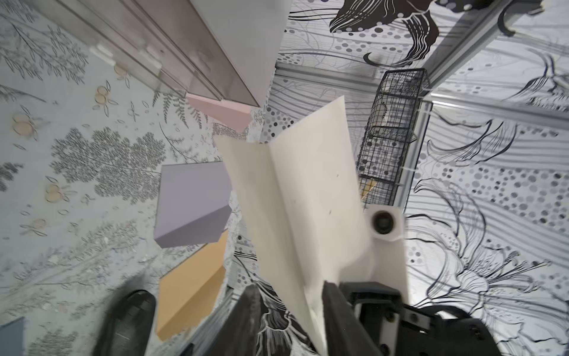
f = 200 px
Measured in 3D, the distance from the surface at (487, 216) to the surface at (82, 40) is 85.1 cm.
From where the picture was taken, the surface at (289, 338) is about 68.7 cm away.
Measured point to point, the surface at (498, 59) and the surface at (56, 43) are 65.2 cm apart.
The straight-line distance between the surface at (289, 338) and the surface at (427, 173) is 67.1 cm.
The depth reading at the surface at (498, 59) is 39.1 cm.
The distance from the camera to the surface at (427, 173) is 58.6 cm.
